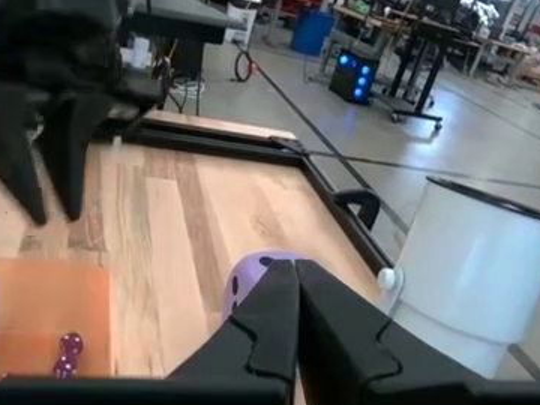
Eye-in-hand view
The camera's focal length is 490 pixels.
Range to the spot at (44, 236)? 493mm
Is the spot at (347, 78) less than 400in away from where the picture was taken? yes
